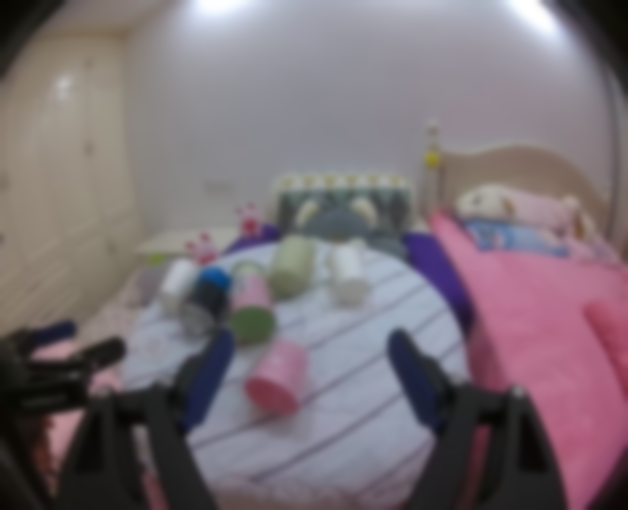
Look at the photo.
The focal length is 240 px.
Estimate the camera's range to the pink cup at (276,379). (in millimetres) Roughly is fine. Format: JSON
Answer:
{"result_mm": 202}
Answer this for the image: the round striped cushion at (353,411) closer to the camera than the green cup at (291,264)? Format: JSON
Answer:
{"result": true}
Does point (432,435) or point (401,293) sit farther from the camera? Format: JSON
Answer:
{"result": "point (401,293)"}
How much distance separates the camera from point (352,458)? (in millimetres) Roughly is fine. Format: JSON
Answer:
{"result_mm": 170}
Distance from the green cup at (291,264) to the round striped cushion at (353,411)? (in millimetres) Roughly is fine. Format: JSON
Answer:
{"result_mm": 256}
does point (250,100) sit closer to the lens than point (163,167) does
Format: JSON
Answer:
{"result": true}
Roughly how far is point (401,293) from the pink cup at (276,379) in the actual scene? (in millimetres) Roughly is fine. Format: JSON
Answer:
{"result_mm": 273}
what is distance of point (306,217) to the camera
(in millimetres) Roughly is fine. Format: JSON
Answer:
{"result_mm": 1080}
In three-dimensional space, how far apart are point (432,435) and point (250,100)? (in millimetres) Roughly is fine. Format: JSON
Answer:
{"result_mm": 1556}
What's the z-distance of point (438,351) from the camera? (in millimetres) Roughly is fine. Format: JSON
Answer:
{"result_mm": 272}
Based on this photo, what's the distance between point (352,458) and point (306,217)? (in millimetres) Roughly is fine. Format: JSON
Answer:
{"result_mm": 1000}
